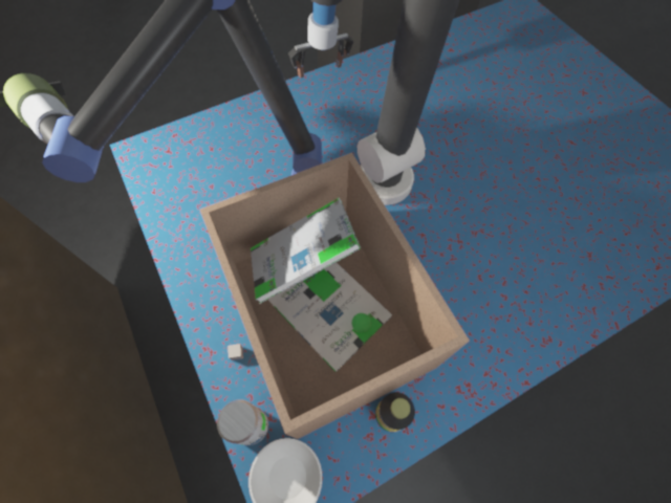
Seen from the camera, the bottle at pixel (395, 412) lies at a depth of 0.66 metres.
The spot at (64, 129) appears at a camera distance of 0.58 metres.
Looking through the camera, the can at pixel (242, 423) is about 0.65 metres away.
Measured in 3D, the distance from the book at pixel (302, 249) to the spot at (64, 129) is 0.40 metres.
